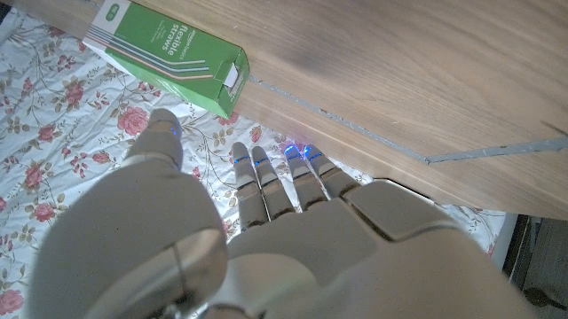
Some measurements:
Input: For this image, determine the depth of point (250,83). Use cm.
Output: approx. 34.3 cm
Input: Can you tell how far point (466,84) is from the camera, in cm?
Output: approx. 15.9 cm
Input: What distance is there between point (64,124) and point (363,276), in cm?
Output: approx. 83.4 cm
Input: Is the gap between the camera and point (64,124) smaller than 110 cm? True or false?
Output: true
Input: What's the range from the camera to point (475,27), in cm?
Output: approx. 12.0 cm
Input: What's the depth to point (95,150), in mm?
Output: approx. 564 mm
